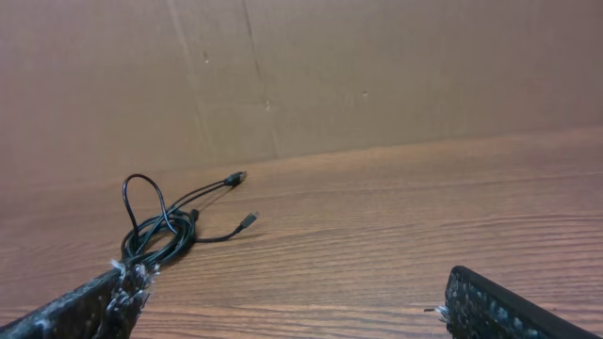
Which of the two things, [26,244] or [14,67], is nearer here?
[26,244]

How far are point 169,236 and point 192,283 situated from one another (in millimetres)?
125

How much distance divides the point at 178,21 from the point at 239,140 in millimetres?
254

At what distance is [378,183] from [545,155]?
0.261m

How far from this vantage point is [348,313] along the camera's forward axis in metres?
0.288

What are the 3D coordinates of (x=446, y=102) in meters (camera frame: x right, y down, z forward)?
(0.272, -0.122, 0.563)

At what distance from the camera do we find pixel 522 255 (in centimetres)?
31.0

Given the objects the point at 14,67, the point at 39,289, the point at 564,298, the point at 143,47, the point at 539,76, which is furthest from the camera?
the point at 14,67

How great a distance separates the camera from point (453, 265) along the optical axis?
31.5cm

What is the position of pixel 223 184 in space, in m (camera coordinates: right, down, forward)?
(-0.142, 0.030, 0.579)

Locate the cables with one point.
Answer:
[162,231]

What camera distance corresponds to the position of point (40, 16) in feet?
1.972

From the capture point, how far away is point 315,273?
342 mm

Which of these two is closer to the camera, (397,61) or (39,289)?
(39,289)

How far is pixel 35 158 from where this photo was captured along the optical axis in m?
0.748

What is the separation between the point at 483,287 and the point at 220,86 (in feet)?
1.979

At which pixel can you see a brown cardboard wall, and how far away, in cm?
[377,75], 56.1 cm

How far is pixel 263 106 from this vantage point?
61.7 centimetres

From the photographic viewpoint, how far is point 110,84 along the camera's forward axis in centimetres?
64.1
